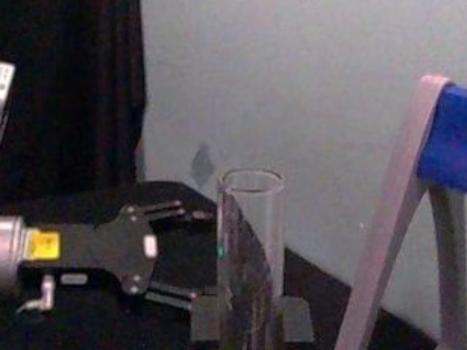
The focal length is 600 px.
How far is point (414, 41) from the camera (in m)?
0.568
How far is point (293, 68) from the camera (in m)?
0.723
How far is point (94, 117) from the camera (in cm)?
104.8
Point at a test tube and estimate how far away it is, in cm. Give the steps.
Pixel: (250, 193)
Opposite edges: (217, 300), (279, 300)
Apparent size = 279 - 217 = 62 px
Actual size ≈ 1.5 cm
Depth = focal length * actual size / apparent size = 600 * 1.5 / 62 = 14.5 cm
